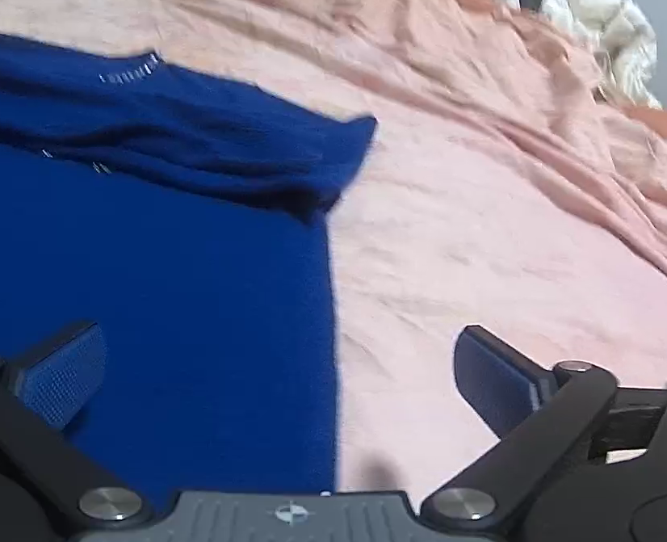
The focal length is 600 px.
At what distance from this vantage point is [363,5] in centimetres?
74.4

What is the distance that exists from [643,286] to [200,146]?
273mm

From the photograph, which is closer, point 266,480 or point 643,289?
point 266,480

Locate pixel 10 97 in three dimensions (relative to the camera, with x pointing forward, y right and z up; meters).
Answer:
(0.288, -0.178, 0.092)

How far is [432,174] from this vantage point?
38.1 cm

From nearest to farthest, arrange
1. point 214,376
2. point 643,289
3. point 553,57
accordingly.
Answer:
point 214,376
point 643,289
point 553,57

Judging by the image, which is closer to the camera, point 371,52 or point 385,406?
point 385,406

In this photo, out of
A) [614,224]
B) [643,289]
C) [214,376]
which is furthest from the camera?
[614,224]

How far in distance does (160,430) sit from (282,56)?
0.47 metres

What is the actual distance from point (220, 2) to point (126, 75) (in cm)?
30.7

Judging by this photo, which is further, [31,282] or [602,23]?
[602,23]

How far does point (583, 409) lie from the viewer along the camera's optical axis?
3.27 inches

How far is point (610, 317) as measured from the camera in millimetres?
293

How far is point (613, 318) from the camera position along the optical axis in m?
0.29

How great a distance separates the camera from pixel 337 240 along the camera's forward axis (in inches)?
11.13

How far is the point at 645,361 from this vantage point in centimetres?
27.0

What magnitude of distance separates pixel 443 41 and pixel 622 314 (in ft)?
1.70

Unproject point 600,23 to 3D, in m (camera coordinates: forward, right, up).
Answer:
(0.778, 0.406, 0.354)

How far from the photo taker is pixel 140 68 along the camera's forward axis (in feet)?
1.34

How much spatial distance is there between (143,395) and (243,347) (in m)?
0.04

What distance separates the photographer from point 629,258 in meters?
0.36

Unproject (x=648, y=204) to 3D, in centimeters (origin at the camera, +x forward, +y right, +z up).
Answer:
(43.6, 25.5, 4.5)

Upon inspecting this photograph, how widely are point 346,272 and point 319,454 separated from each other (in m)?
0.11
